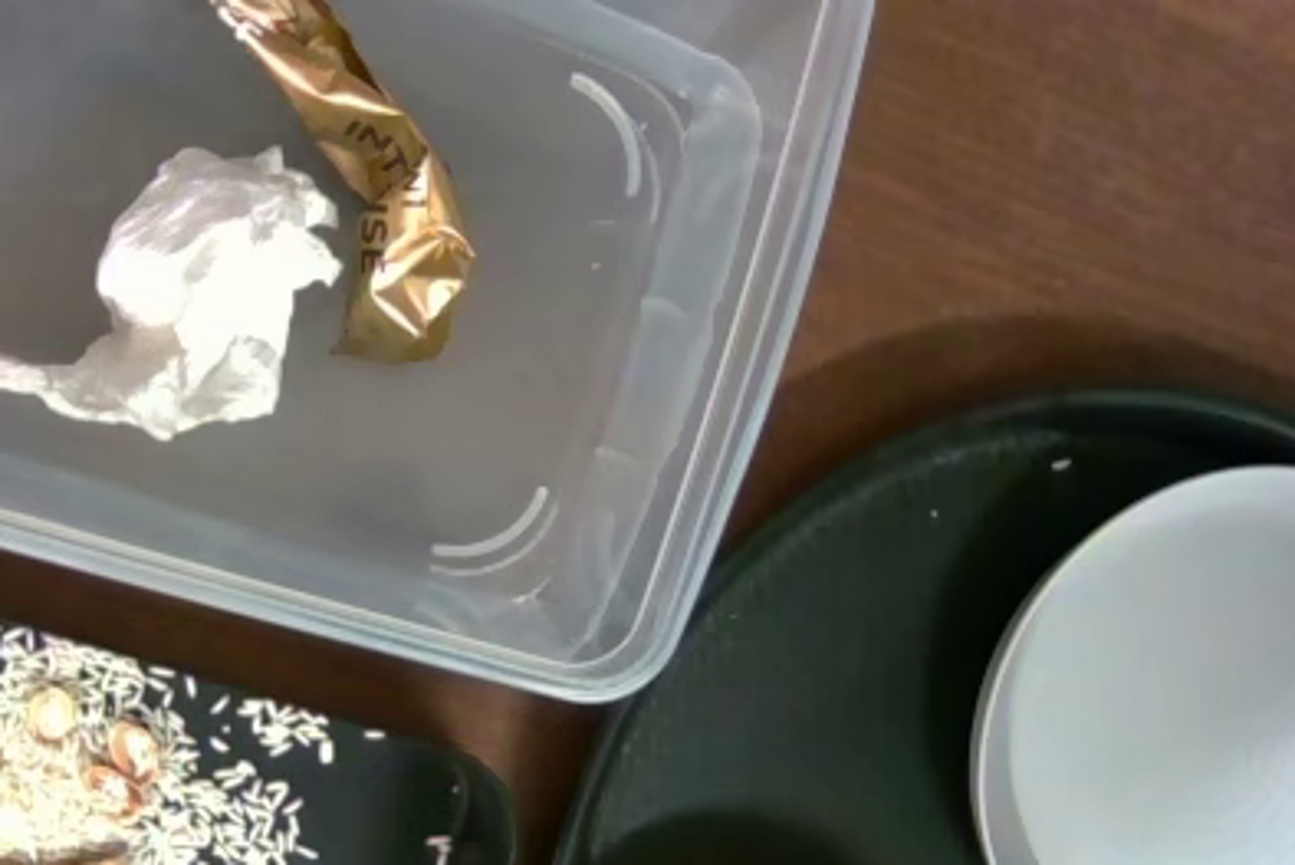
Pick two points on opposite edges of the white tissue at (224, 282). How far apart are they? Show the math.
Actual span ≈ 8.9 cm
Edges: (61, 410), (328, 202)
Span in pixels = sqrt((328 - 61)^2 + (410 - 202)^2) = 338 px
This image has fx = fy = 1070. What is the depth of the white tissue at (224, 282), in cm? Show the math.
Depth = focal length * actual span / span in pixels = 1070 * 8.9 / 338 = 28.2 cm
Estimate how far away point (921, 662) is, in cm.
34.8
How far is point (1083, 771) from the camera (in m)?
0.36
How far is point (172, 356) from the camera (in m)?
0.27
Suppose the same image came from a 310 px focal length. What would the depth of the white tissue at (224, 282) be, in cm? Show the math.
Depth = focal length * actual span / span in pixels = 310 * 8.9 / 338 = 8.2 cm
